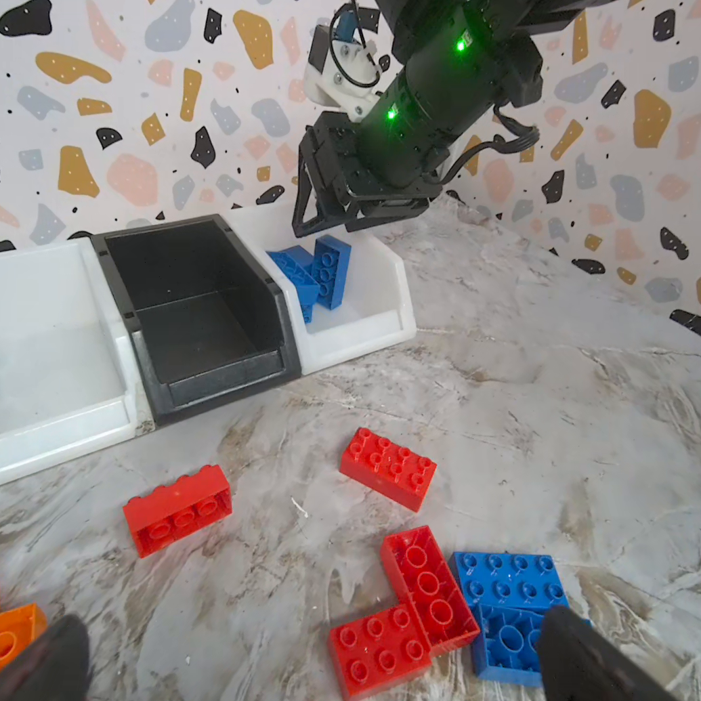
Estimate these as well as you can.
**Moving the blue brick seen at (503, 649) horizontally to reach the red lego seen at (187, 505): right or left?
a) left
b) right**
a

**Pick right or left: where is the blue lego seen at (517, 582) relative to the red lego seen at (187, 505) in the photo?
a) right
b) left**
a

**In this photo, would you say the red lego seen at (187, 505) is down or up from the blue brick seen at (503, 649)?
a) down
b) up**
b

